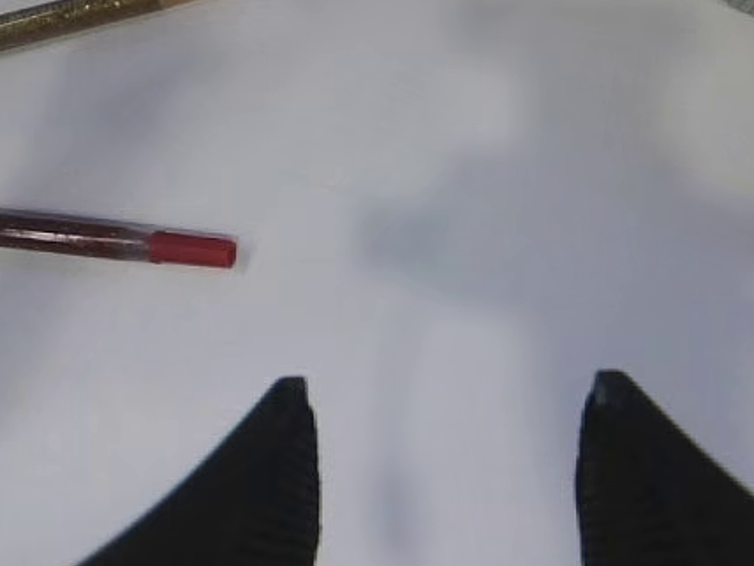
Relative to the gripper, the gold glue pen is on the left.
Along where the gripper points, the separation between its tips and the gold glue pen is 0.290m.
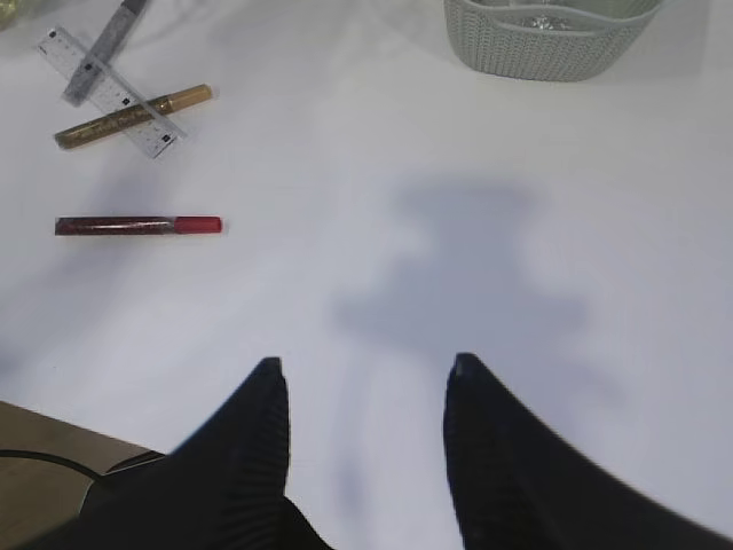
Relative to the gripper, the gold glue pen @ (123, 119) is on the left.
Along where the gripper points, the separation between its tips and the red pen @ (131, 224) is 0.311m.
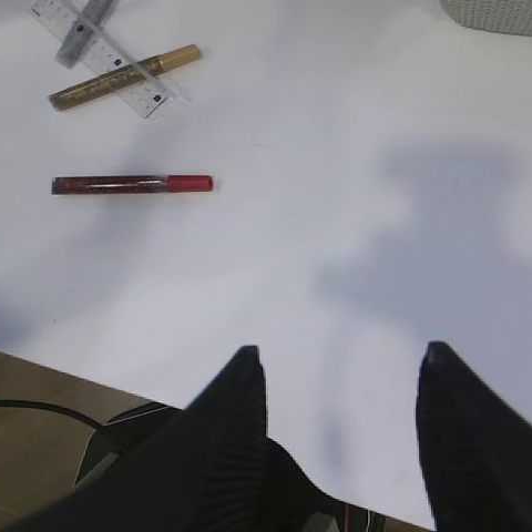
Relative to the gripper, the red pen @ (109, 183) is on the left.
Along where the gripper points, the separation between its tips and the ruler @ (153, 93) is 0.361m.
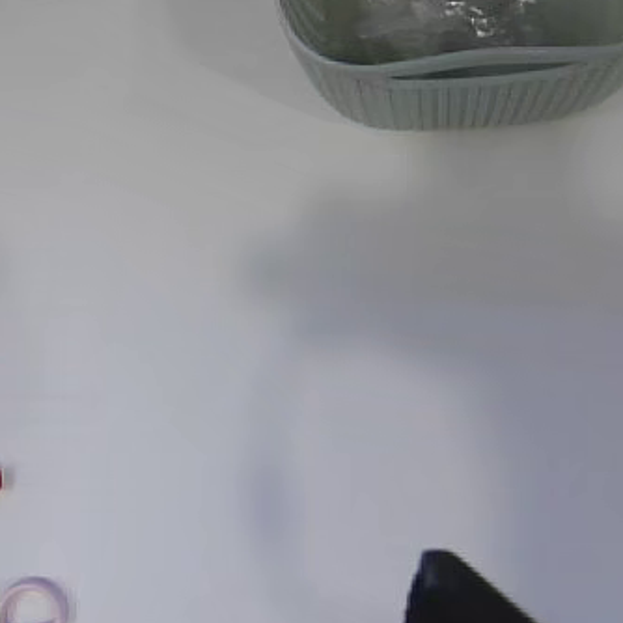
Relative to the gripper, the green basket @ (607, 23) is on the right.
Along where the gripper points, the separation between its tips and the green basket is 0.304m.
